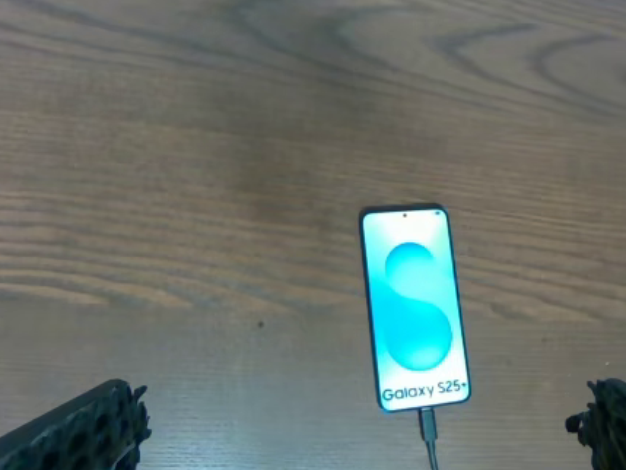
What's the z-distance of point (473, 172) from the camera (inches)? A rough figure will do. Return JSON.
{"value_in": 16}

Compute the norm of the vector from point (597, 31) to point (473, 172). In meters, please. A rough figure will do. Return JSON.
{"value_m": 0.21}

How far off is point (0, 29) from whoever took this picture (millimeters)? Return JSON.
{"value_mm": 392}

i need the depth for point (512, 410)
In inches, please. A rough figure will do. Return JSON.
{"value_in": 15}

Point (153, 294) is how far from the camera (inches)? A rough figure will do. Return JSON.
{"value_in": 14}

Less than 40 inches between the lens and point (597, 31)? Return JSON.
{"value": true}

